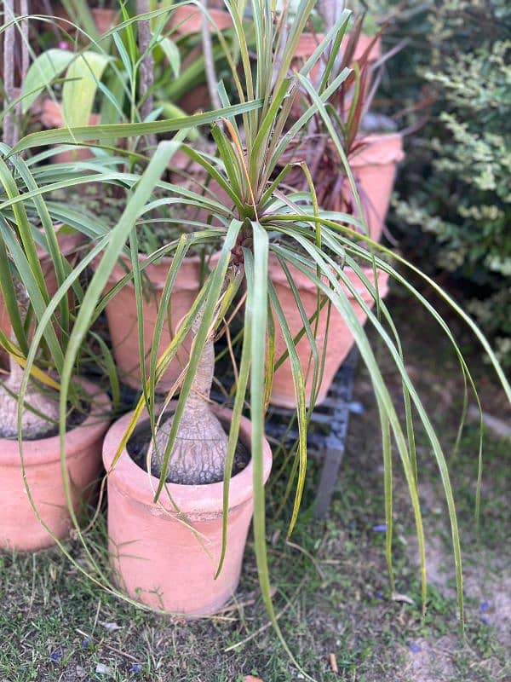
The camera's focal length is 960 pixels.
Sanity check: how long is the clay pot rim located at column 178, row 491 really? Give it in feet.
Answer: ~0.8 feet
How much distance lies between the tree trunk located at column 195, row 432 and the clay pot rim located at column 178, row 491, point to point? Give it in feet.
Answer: ~0.4 feet
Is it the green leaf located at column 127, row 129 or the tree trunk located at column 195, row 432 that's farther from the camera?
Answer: The tree trunk
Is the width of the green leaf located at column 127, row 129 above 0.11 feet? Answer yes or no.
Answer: No
